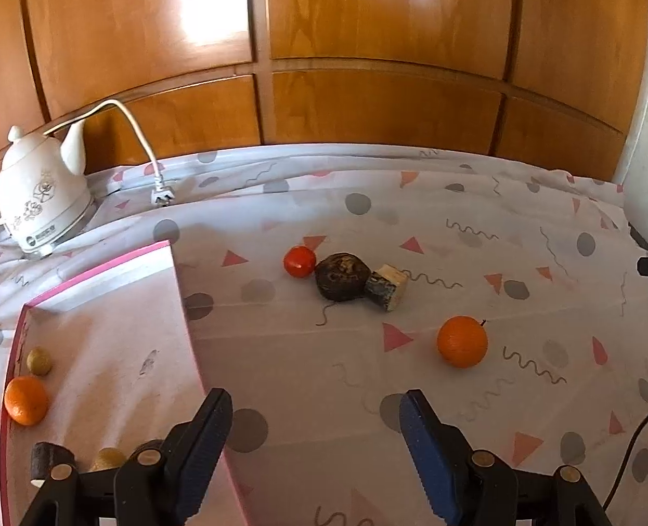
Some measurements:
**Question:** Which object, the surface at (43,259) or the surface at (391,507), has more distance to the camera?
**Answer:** surface at (43,259)

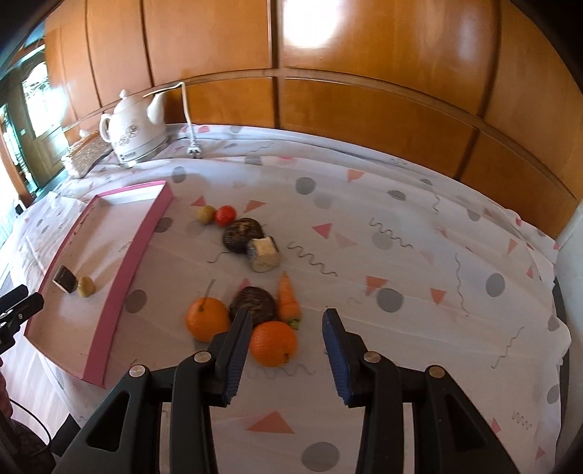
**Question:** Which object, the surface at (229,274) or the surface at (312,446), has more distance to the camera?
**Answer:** surface at (229,274)

